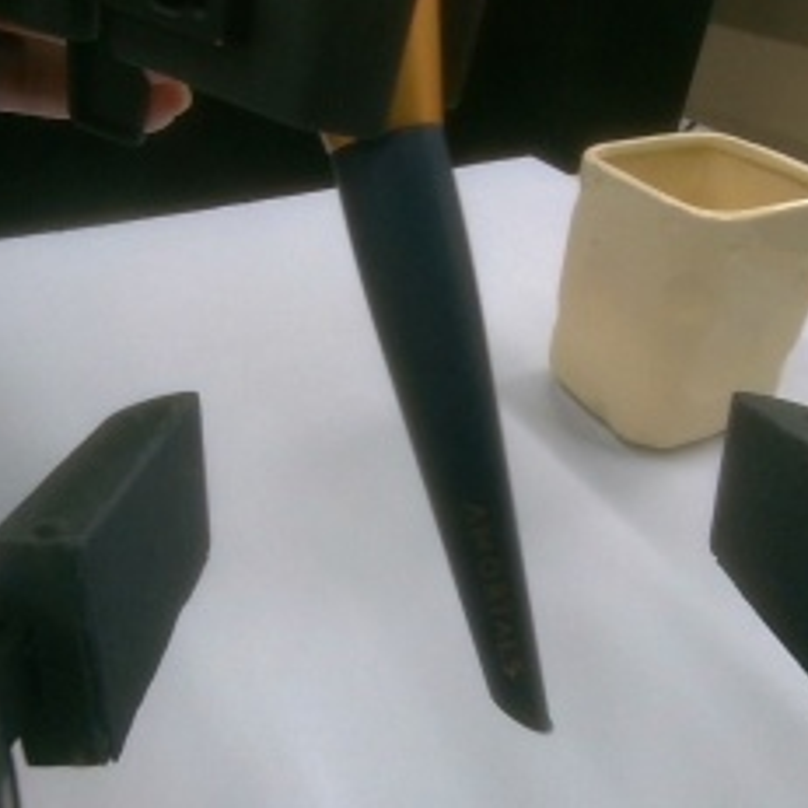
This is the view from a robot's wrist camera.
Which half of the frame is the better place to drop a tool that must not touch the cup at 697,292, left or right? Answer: Left.
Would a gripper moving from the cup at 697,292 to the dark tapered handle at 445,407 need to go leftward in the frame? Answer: Yes.
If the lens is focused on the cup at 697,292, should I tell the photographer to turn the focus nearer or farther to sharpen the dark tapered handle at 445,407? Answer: Nearer.
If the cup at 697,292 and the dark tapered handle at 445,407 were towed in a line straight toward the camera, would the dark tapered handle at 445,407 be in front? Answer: Yes.
